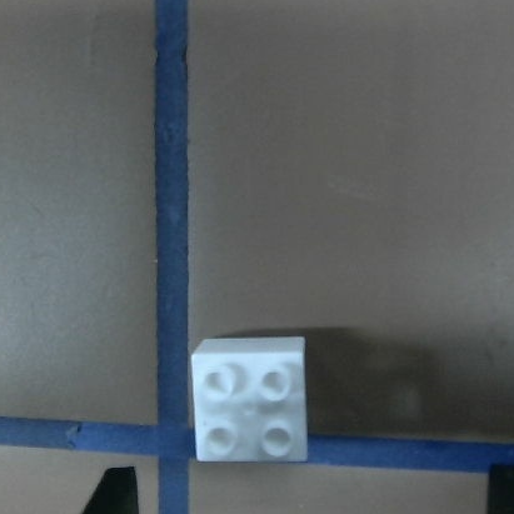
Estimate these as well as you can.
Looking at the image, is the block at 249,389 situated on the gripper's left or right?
Left.
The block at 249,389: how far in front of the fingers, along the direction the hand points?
0.7 centimeters.
